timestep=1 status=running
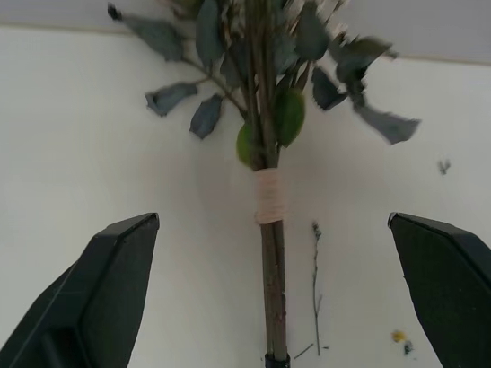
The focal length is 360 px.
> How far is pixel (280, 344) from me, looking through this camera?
165 mm.
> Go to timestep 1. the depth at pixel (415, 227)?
91 mm.
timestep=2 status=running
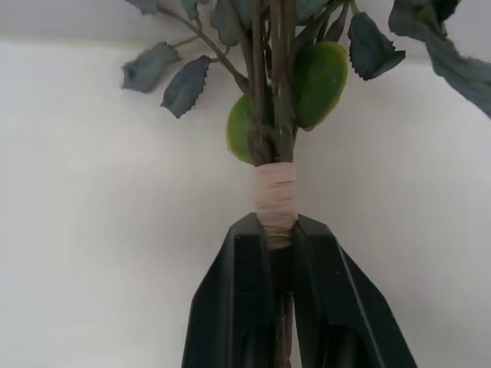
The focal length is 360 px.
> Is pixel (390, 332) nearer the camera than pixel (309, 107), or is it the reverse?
Pixel (390, 332).
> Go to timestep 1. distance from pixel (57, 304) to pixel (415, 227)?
83 mm.
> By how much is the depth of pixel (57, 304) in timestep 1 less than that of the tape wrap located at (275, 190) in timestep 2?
30 mm.
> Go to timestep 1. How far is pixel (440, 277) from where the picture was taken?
79 mm.
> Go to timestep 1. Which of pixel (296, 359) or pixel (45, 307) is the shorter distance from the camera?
Pixel (45, 307).
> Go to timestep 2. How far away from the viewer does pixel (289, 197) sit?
90 mm.
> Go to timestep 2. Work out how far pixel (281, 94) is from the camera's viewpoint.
92 mm.
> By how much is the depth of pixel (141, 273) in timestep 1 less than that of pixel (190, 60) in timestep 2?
56 mm.
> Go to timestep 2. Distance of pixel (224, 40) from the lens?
110 mm.
